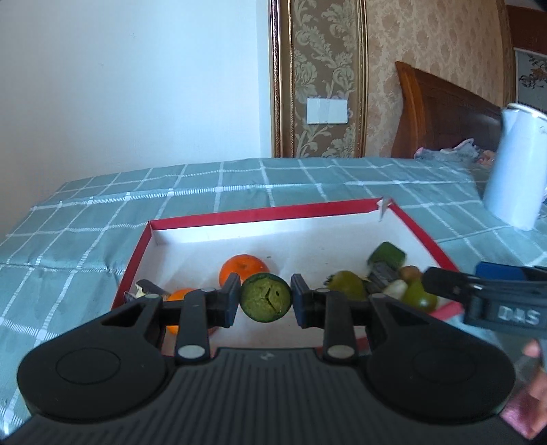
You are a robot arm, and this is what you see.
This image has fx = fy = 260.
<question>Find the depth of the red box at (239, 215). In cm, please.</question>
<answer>30.4 centimetres</answer>
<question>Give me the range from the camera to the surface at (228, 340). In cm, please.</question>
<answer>18.4 centimetres</answer>
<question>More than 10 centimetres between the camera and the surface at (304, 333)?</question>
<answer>Yes</answer>
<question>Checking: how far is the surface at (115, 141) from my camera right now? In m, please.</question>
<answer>0.677 metres</answer>
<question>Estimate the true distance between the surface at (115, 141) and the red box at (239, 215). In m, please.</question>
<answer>0.625 metres</answer>
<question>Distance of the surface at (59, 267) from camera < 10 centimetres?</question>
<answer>No</answer>
